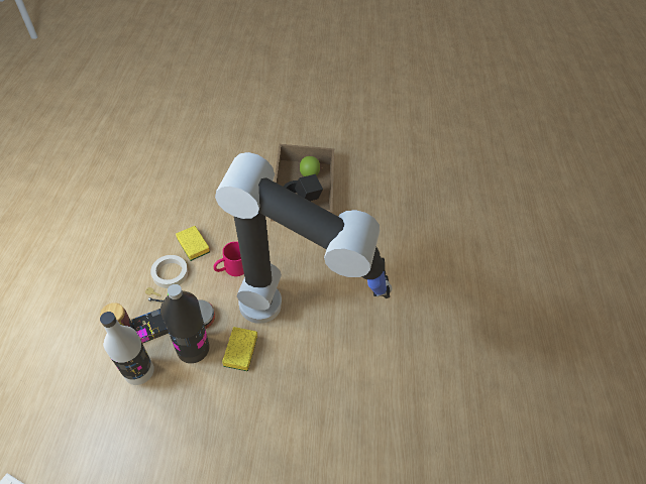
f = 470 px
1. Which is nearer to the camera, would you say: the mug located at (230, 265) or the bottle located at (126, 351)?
the bottle
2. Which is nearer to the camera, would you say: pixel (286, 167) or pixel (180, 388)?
pixel (180, 388)
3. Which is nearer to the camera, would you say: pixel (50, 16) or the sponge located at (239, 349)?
the sponge located at (239, 349)
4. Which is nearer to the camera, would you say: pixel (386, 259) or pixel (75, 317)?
pixel (75, 317)
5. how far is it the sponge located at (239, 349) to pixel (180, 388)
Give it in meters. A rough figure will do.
approx. 0.2 m
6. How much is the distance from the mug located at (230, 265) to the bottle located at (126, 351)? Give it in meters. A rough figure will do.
approx. 0.4 m
